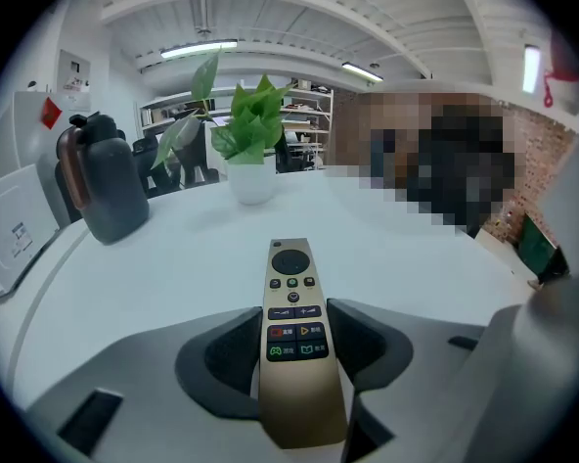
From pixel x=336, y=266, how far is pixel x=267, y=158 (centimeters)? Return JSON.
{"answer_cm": 20.3}
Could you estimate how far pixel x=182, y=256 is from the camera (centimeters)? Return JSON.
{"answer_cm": 16.4}
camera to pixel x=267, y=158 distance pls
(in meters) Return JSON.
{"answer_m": 0.234}
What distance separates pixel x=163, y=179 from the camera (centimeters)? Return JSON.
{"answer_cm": 152.6}
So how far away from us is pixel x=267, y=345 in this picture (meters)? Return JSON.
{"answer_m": 0.087}
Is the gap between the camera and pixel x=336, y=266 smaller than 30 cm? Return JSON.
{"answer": true}
